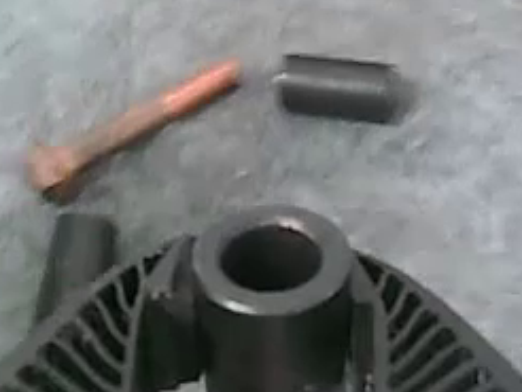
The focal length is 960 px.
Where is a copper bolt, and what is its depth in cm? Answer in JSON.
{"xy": [56, 166], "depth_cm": 27.5}
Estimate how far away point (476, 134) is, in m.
0.29
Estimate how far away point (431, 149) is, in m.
0.29
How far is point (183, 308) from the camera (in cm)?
12.0
